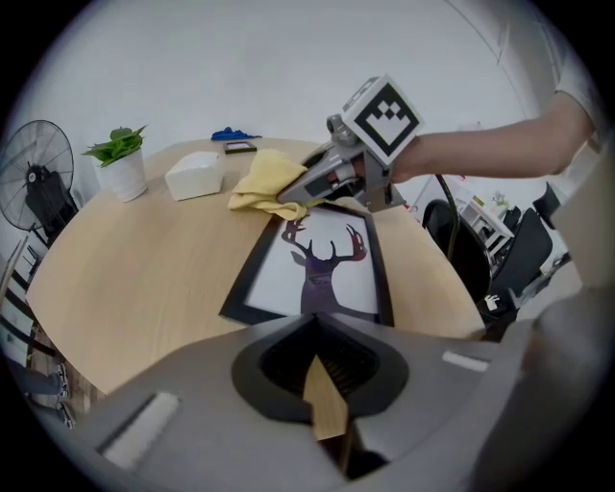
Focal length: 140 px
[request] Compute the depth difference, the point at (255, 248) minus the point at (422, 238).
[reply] roughly -88 millimetres
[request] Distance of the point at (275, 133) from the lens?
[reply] roughly 671 millimetres
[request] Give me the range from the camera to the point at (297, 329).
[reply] roughly 85 millimetres
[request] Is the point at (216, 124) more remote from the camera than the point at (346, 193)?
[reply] yes
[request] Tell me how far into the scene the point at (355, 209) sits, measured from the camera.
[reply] roughly 242 millimetres
